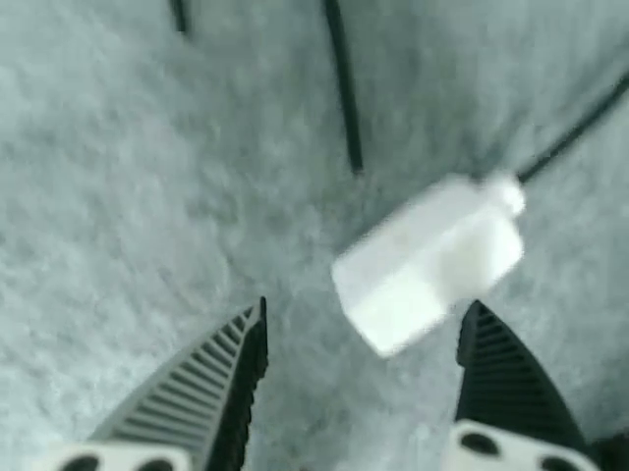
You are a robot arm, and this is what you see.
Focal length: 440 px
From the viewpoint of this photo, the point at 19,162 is 13.4cm away.
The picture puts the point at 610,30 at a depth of 12.0cm.
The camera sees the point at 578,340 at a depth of 16.6cm.
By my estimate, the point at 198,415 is 8.3cm from the camera.
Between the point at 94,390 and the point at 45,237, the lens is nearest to the point at 45,237.
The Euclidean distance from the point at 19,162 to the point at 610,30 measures 17.4cm.
